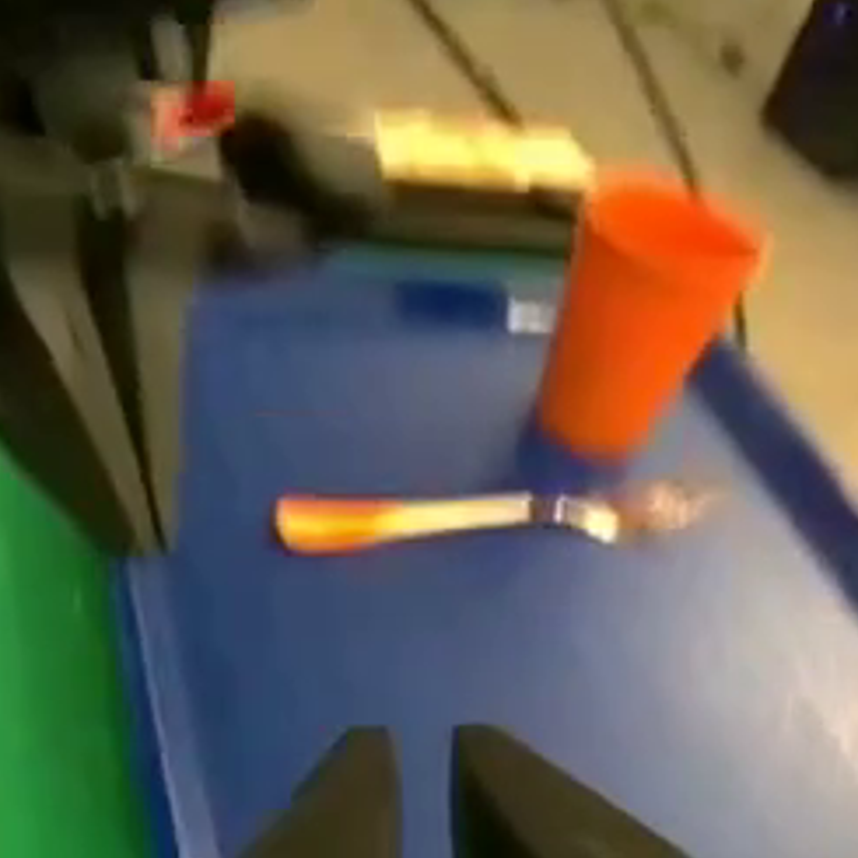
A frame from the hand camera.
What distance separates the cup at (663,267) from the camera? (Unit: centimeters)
The estimated depth of the cup at (663,267) from the camera is 46.1 cm.
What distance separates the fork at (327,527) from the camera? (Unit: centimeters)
The estimated depth of the fork at (327,527) from the camera is 45.5 cm.
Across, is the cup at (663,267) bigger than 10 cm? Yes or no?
No
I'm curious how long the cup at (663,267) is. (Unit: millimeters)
At full length, the cup at (663,267) measures close to 123 mm.
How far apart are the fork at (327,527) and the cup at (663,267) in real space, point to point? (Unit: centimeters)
Between the fork at (327,527) and the cup at (663,267), the distance is 17.3 cm.
